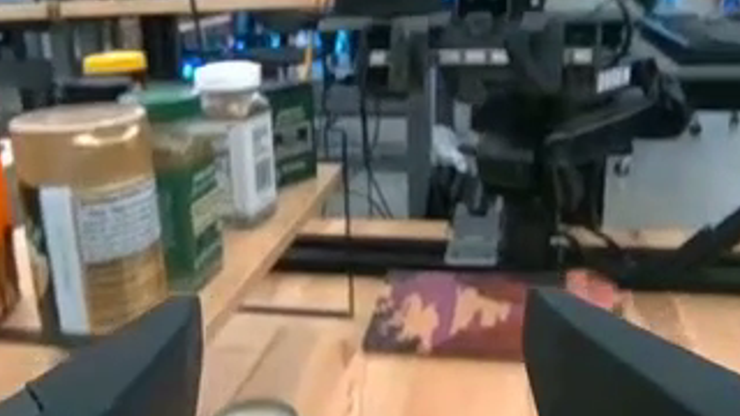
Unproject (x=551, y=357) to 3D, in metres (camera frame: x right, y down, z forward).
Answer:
(0.023, 0.019, 0.100)

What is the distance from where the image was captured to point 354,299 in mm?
739

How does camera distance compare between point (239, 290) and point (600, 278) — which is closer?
point (239, 290)

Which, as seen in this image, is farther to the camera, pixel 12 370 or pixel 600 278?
pixel 600 278

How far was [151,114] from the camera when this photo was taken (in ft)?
1.225

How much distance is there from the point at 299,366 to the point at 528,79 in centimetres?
28.9

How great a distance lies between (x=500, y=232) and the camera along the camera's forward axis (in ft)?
2.670

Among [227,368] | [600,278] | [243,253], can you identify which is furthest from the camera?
[600,278]

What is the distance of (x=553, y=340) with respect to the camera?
99mm

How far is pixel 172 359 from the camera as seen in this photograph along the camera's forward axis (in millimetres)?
85

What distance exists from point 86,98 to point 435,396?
335 mm

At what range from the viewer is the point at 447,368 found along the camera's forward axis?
611 millimetres

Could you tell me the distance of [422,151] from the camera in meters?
2.402

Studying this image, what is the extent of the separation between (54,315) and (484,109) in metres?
0.490

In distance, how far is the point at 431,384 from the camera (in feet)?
1.930

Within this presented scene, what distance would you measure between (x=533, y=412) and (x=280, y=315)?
0.260 meters

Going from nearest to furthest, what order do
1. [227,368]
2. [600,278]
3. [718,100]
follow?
[227,368], [600,278], [718,100]

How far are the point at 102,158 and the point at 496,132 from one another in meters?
0.494

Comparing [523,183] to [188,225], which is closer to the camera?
[188,225]

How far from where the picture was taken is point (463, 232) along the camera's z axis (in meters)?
0.849

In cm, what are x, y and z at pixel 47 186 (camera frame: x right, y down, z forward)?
(-13.1, -0.9, 29.4)

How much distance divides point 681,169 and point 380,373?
322.4 centimetres

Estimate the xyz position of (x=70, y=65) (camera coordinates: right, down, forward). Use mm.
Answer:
(-1090, -516, 2623)
